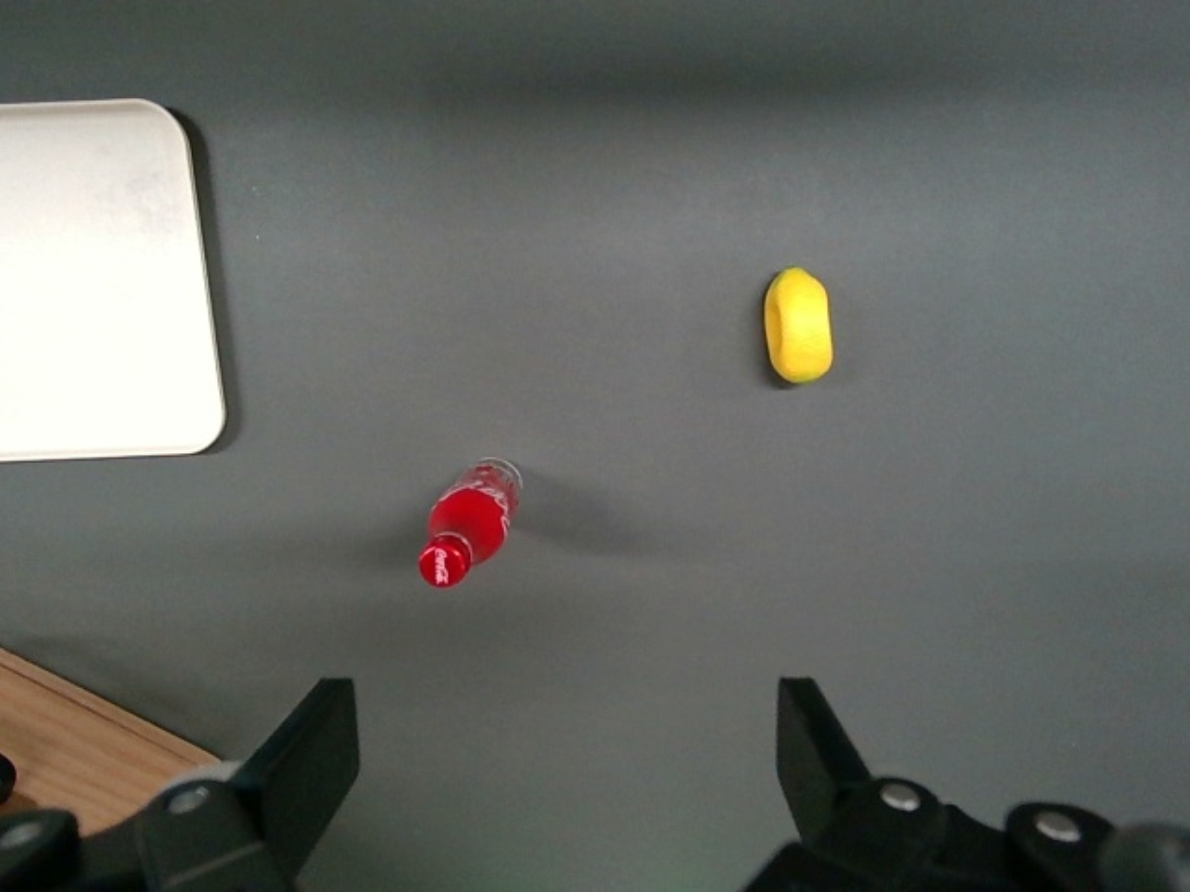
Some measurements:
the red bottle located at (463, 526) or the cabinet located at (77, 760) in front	the red bottle
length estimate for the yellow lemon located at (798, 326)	8.6 centimetres
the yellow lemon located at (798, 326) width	5.2 centimetres
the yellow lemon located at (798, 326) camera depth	51.8 centimetres
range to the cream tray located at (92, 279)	56.0 centimetres
